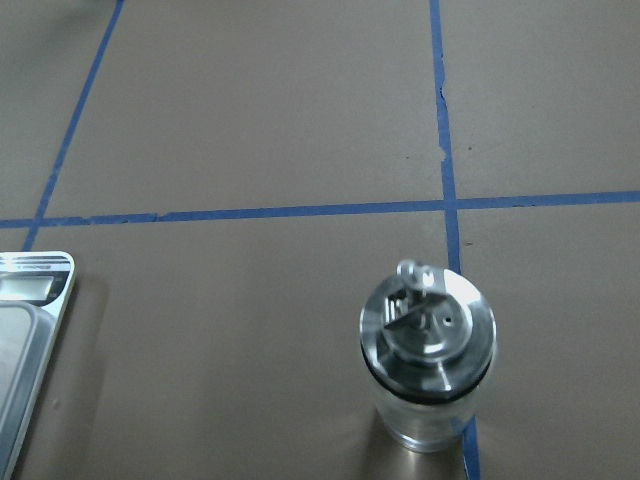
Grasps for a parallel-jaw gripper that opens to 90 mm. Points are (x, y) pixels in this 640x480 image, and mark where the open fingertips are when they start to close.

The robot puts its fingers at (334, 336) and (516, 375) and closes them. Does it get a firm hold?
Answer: Yes

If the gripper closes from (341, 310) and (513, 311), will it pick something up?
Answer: Yes

